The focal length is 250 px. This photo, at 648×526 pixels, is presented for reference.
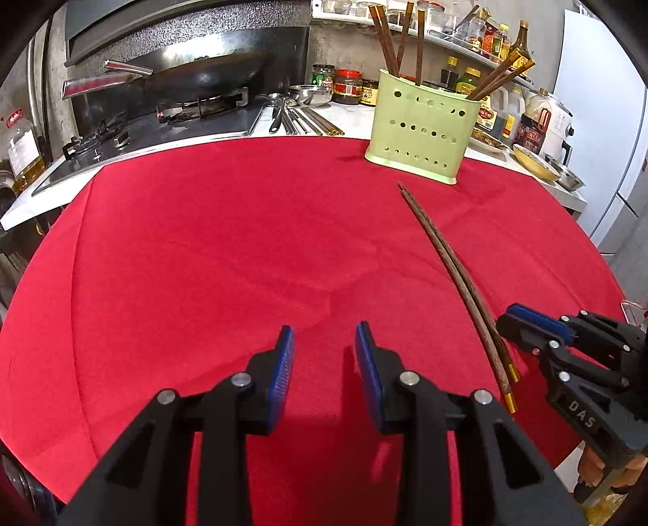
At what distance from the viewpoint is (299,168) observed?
0.958 ft

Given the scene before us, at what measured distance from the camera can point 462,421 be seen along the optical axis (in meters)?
0.062

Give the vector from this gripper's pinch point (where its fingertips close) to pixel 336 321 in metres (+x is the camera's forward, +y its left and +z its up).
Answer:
(0.029, -0.009, 0.003)

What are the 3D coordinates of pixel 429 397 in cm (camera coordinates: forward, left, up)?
(6.6, -3.3, -3.9)

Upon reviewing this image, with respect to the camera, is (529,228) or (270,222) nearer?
(270,222)

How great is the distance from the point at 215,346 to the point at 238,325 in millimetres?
21

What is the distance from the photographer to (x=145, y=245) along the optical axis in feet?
0.622

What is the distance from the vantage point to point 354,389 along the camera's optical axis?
0.131m

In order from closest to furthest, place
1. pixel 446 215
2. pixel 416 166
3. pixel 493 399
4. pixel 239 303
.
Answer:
pixel 493 399, pixel 239 303, pixel 446 215, pixel 416 166

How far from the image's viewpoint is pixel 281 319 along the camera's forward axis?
15.7 centimetres

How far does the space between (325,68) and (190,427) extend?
0.812 metres

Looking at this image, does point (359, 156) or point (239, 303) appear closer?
point (239, 303)

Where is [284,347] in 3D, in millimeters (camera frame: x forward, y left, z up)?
(101, 17, -31)

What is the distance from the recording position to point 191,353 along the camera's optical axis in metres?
0.135

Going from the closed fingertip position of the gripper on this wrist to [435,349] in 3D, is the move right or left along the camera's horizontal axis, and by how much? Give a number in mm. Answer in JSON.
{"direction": "right", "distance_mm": 75}

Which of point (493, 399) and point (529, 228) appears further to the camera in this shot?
point (529, 228)

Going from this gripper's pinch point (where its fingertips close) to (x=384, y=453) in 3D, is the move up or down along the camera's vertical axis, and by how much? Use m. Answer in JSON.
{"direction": "down", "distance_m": 0.063}

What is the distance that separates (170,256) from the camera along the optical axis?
18.3 centimetres

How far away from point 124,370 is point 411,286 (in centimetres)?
21.7

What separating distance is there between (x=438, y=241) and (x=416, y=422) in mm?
194

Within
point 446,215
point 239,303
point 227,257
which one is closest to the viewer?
point 239,303

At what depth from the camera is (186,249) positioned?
0.190 metres

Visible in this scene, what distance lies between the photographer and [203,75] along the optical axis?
33.1 centimetres

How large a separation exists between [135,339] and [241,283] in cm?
9.1

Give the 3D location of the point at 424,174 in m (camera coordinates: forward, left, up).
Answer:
(0.311, -0.141, 0.137)

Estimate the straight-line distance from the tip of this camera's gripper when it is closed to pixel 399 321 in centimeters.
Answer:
6.0

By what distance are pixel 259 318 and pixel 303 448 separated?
3.35 inches
